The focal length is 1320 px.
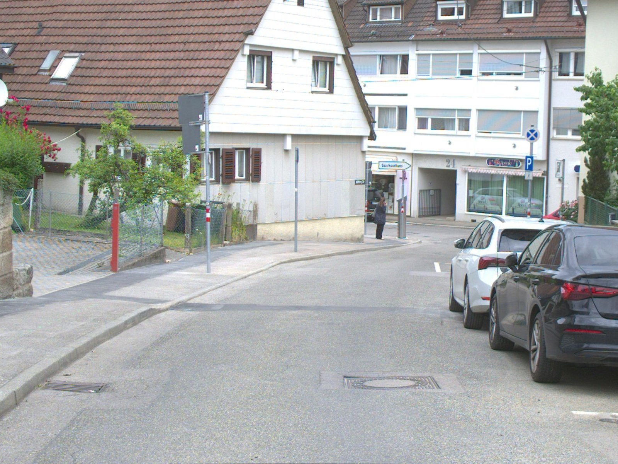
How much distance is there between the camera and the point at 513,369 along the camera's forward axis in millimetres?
12936

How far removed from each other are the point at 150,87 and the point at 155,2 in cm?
402

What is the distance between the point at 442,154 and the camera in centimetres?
6835

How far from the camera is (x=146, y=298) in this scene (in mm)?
20030

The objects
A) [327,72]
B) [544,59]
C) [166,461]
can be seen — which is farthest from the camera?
[544,59]

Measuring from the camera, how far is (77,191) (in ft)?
140

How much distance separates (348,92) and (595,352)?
34.3 metres

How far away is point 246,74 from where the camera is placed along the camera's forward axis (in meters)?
40.5

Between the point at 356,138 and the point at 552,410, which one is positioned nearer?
the point at 552,410

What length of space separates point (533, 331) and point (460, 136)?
55.1 m

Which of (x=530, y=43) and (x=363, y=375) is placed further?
(x=530, y=43)

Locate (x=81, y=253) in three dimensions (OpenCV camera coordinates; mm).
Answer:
(-4853, 447, 28147)

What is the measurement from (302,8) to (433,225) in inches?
934

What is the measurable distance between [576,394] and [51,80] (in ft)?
116

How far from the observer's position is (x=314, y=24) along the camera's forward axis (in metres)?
42.7

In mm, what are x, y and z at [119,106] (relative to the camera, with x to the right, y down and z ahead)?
(-5948, -3907, 41518)

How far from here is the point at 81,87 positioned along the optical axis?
142ft

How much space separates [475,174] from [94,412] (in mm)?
58112

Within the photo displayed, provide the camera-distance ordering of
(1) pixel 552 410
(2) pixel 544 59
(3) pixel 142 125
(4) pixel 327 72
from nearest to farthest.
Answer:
(1) pixel 552 410
(3) pixel 142 125
(4) pixel 327 72
(2) pixel 544 59

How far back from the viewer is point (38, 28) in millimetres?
46574

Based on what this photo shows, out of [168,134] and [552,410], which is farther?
[168,134]

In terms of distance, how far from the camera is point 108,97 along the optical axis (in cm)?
4226

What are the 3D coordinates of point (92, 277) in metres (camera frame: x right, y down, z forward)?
(-3.88, 0.82, 23.69)
